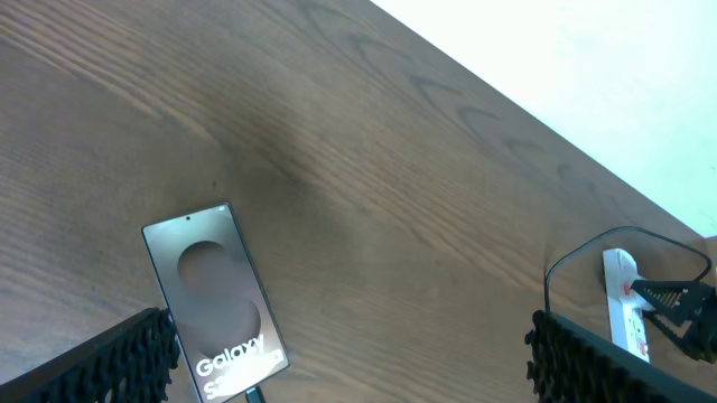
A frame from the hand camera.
From the viewpoint of this photo, the spot at pixel (626,144) is 27.3 inches away.
Comparing the spot at pixel (241,171) with the spot at pixel (317,143), the nearer to the camera is the spot at pixel (241,171).
The z-distance from the camera to the spot at pixel (283,77) is 17.1 inches.
The spot at pixel (7,289) has a depth from the camera of 10.2 inches.
